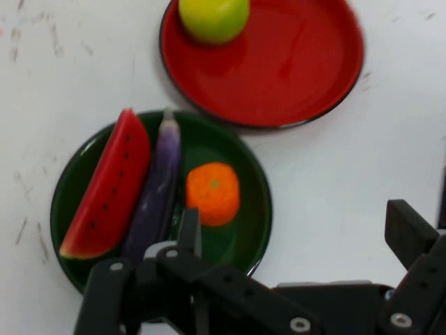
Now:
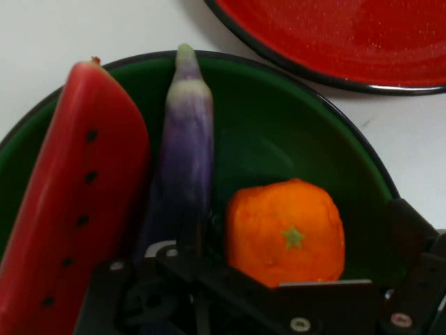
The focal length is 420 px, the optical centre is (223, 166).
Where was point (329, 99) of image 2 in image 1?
[237, 134]
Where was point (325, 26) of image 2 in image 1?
[237, 102]
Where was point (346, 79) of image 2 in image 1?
[243, 123]
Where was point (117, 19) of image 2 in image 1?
[136, 97]
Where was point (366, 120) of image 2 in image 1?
[256, 145]
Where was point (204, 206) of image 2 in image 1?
[176, 176]
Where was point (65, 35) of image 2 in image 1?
[109, 104]
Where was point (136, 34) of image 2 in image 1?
[145, 104]
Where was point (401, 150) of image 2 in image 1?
[272, 158]
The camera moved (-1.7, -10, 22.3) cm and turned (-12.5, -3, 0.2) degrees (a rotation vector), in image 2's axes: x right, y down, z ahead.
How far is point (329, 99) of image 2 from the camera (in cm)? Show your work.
In image 1: (237, 134)
Lens distortion: small
Corrected for the turn = (237, 134) rotated by (12.5, 3, -0.2) degrees = (260, 38)
Disparity in x = 260 - 329 = -69 px
Pixels from centre = 260 - 223 = 37 px
Depth = (focal length · move right - pixels from centre · move ahead) / disparity = (420 · (-1.7) - 37 · 22.3) / (-69) = (-714 - 825.1) / (-69) = -1539.1 / (-69) = 22.3 cm
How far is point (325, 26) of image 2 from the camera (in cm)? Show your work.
In image 1: (237, 102)
Lens distortion: small
Corrected for the turn = (237, 102) rotated by (12.5, 3, -0.2) degrees = (260, 3)
Disparity in x = 260 - 325 = -65 px
Pixels from centre = 260 - 223 = 37 px
Depth = (focal length · move right - pixels from centre · move ahead) / disparity = (420 · (-1.7) - 37 · 22.3) / (-65) = (-714 - 825.1) / (-65) = -1539.1 / (-65) = 23.7 cm
